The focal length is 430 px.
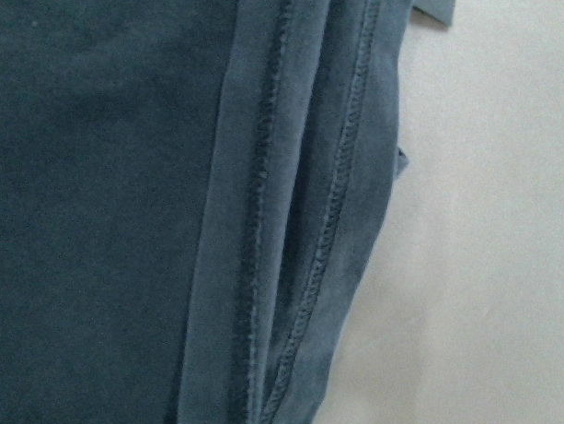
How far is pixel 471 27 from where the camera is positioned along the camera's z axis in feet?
0.551

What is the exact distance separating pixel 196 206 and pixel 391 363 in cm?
9.2

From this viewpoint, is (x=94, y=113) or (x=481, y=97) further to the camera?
(x=481, y=97)

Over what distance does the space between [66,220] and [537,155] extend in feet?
0.586

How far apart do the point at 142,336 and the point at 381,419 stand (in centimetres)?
9.2

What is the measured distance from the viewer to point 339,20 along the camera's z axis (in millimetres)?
145

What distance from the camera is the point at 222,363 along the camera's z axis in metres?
0.134

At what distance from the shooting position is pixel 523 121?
6.82 inches

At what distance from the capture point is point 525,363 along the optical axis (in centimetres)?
17.2

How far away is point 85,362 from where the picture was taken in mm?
131

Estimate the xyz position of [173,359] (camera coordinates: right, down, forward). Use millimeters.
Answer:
(-35, 47, 136)

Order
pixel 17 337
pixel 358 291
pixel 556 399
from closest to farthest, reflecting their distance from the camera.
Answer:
pixel 17 337 < pixel 358 291 < pixel 556 399

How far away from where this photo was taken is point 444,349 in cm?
16.3

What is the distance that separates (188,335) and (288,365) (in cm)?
3.5

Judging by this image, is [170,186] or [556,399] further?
[556,399]

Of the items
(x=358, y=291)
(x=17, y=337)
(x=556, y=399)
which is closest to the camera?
(x=17, y=337)

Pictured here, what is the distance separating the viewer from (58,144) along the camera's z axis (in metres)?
0.129

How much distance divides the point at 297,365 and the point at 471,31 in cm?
14.3

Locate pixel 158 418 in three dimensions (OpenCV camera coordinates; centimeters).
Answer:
(-3.9, 6.6, 13.5)

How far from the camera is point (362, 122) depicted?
5.73 inches

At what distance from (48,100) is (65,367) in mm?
81

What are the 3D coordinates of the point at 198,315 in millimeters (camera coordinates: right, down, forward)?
(-27, 33, 136)
